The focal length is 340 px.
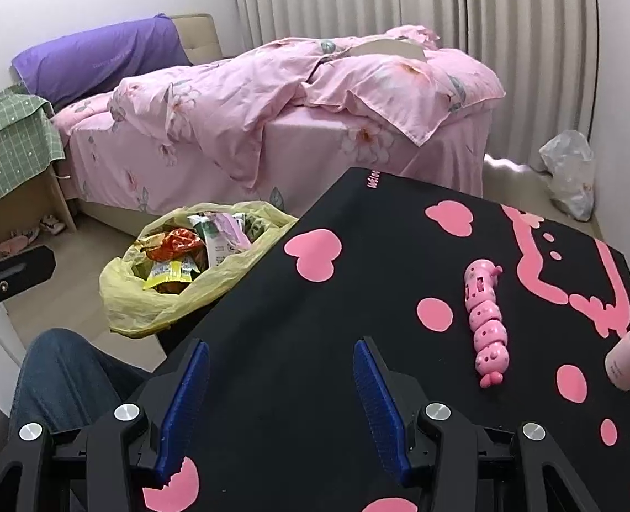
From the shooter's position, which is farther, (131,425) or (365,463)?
(365,463)

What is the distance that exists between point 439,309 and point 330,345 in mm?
119

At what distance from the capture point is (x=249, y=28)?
7.745ft

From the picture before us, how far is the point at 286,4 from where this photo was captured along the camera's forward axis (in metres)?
2.093

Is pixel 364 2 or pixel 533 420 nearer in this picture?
pixel 533 420

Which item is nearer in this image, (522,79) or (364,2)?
(522,79)

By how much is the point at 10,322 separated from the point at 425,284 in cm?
144.0

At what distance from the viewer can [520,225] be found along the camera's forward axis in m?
0.450

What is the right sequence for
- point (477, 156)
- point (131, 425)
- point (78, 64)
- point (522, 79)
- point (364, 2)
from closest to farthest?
point (131, 425) < point (477, 156) < point (78, 64) < point (522, 79) < point (364, 2)

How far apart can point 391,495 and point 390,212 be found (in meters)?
0.352

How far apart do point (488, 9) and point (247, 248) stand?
7.178ft

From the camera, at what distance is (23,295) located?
1095mm

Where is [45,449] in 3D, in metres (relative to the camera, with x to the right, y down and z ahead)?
(-0.060, 0.045, 0.050)

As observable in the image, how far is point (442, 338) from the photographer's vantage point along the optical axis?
11.54 inches

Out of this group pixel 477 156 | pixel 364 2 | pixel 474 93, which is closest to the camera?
pixel 474 93

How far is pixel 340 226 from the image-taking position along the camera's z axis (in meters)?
0.425

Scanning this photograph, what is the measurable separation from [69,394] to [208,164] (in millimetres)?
666

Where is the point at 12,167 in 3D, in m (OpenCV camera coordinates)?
(-1.374, -0.426, 1.071)

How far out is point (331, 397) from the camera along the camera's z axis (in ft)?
0.808

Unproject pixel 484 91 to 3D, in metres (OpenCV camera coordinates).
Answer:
(0.395, -0.371, 0.644)

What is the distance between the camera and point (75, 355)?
1.097 ft

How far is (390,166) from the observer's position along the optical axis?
23.30 inches

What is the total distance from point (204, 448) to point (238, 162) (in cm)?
60.9
